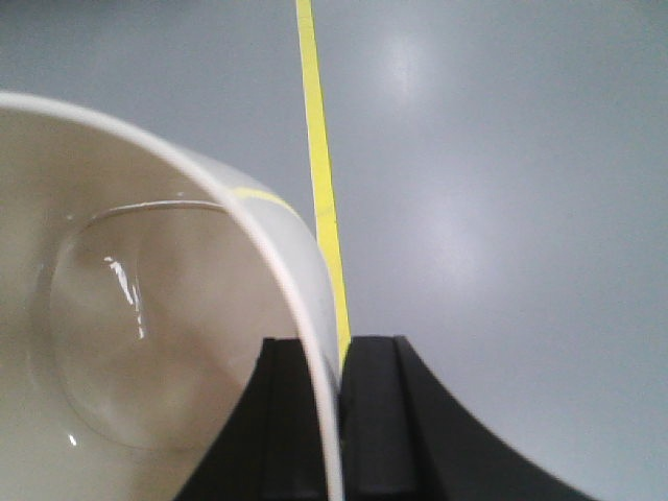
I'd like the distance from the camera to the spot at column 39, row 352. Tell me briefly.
170 millimetres or so.
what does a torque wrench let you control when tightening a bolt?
how much torque is applied
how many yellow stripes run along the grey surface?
just one
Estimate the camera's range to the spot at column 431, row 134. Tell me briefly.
1490 millimetres from the camera.
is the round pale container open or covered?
looks open, inside is visible
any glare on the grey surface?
Yes, there are soft, diffuse bright patches on the right side and near the top.
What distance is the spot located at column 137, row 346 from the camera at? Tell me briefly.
Roughly 181 millimetres from the viewpoint.
